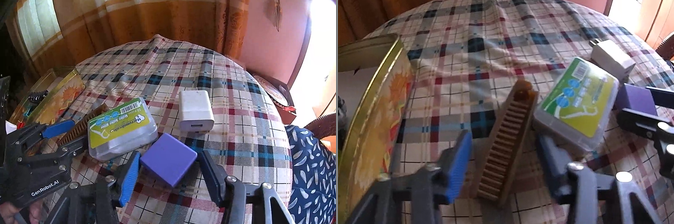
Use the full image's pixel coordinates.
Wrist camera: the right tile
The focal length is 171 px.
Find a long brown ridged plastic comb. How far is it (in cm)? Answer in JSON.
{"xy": [505, 148], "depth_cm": 10.9}
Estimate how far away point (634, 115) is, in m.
0.106
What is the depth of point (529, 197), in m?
0.099
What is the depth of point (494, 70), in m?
0.173
